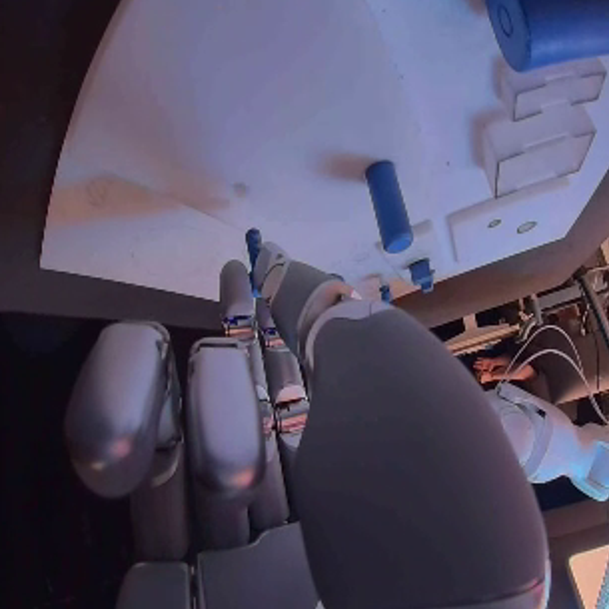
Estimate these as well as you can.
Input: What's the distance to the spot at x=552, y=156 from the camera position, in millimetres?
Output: 115 mm or so.
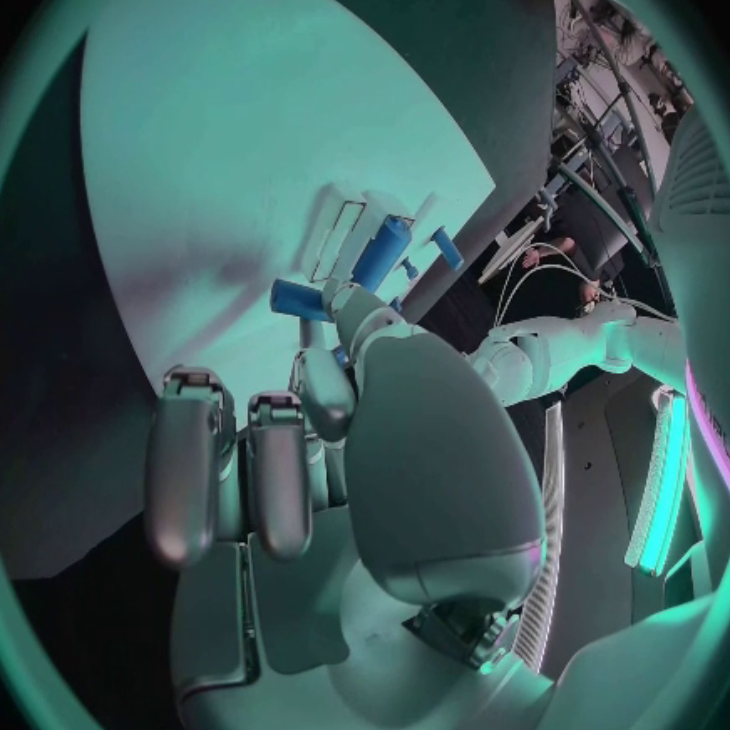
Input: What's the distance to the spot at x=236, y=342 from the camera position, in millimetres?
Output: 159 mm or so.
